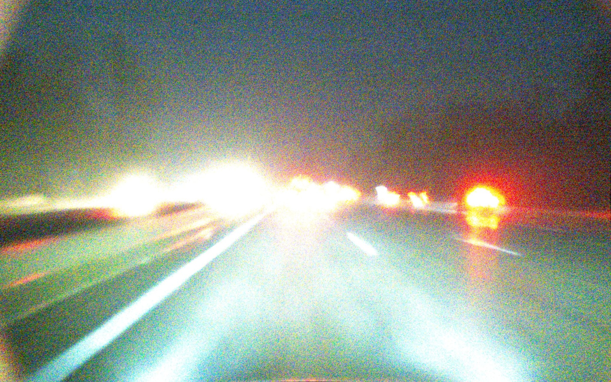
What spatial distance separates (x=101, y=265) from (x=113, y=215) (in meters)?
6.02

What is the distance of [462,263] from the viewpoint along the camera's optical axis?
11525 mm

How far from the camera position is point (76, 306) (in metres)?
6.90

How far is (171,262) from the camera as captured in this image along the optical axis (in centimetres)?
1079

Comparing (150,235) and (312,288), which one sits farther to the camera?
(150,235)

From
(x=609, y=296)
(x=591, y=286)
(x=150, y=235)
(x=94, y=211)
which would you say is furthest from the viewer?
(x=94, y=211)

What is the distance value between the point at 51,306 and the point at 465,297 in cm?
568

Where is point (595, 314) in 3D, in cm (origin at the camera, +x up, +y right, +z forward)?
(-156, 370, 665)

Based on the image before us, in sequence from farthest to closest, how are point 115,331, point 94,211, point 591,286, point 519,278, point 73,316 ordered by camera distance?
point 94,211
point 519,278
point 591,286
point 73,316
point 115,331

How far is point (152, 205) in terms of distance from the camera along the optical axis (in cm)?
1831

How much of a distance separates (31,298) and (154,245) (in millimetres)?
5360

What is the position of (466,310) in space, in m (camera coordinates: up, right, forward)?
(-1.56, 2.09, 6.90)

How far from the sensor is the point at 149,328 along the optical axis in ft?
18.8

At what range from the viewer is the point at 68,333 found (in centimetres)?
558

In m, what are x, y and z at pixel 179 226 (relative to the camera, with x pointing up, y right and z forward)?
(-1.04, -3.68, 14.50)

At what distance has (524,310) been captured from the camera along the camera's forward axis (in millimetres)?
6858

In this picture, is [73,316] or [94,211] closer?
[73,316]

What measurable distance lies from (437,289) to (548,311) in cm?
182

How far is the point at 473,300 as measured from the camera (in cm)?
745

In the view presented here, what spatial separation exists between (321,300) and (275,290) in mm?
949

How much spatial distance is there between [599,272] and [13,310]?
33.5ft

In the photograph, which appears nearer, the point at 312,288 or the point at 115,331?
the point at 115,331

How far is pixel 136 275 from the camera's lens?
9677 mm
